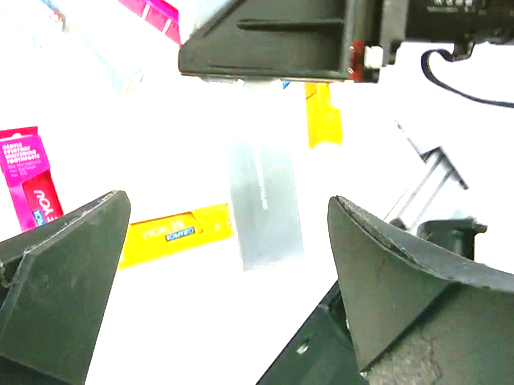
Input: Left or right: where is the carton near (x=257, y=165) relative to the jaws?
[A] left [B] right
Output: [B] right
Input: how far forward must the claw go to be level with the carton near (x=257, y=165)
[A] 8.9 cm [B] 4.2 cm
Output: [B] 4.2 cm
